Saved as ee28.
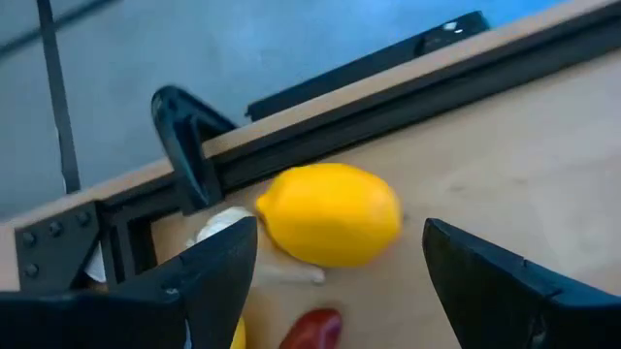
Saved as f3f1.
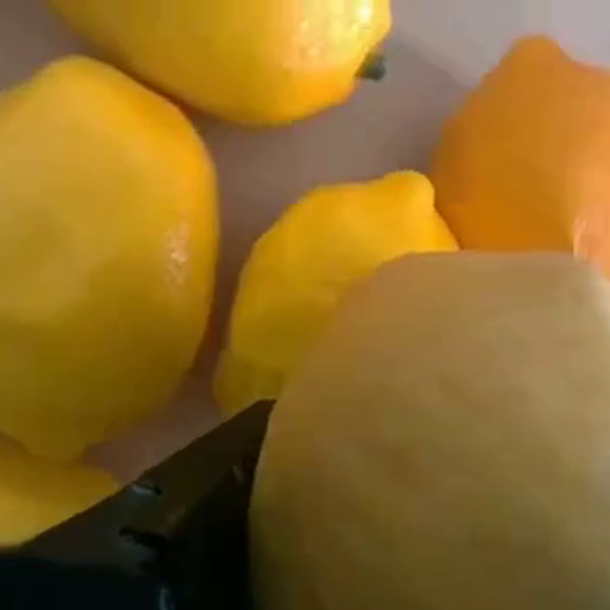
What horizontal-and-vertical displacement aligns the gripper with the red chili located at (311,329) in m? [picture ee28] left 0.011 m, then down 0.072 m
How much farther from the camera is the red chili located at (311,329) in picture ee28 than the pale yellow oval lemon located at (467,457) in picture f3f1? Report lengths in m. 0.093 m
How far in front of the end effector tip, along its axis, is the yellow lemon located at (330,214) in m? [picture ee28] 0.034 m
